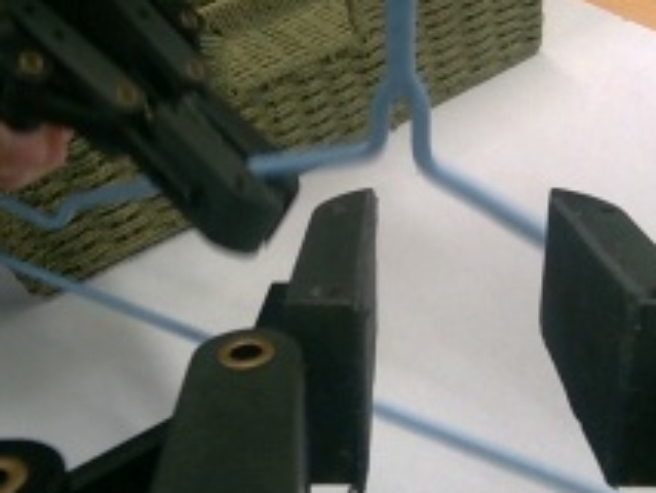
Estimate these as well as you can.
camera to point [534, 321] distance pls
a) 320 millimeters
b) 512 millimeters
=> a)
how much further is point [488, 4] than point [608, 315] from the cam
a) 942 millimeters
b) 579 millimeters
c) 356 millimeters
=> c)
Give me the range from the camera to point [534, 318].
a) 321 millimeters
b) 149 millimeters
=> a)
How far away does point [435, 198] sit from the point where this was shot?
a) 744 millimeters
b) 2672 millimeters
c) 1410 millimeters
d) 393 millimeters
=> d)
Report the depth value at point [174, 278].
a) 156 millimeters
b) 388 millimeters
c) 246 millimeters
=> b)
